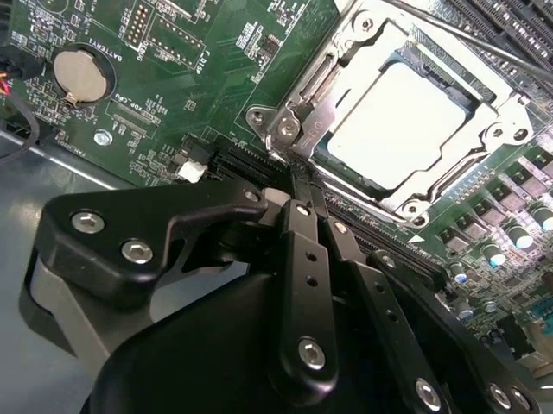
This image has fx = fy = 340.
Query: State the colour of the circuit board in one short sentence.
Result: The circuit board is green.
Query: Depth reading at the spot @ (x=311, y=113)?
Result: Approximately 134mm
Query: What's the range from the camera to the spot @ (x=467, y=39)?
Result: Approximately 120mm
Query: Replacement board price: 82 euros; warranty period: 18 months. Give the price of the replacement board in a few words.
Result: 82 euros
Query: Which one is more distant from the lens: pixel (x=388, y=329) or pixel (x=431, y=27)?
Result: Pixel (x=431, y=27)
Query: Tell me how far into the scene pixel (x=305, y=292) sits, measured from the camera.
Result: Approximately 78mm
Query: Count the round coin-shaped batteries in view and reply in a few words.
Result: One coin-shaped battery
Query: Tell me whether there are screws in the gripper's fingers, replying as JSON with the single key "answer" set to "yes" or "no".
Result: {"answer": "yes"}
